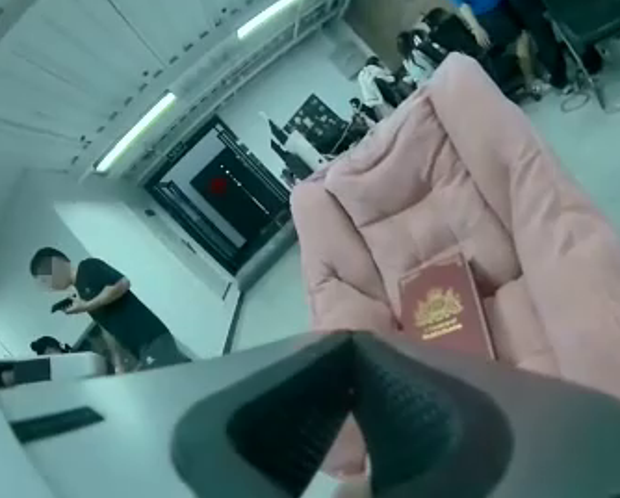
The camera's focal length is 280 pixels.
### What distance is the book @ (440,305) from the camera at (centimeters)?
Approx. 52.9 cm.

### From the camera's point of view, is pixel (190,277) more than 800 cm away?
Nope.

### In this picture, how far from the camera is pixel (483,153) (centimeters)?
Approx. 44.1 cm.

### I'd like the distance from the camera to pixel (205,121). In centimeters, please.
Approx. 392.3 cm.

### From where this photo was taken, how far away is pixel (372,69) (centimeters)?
Approx. 230.3 cm.

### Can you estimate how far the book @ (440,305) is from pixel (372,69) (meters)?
Approx. 2.584 m.

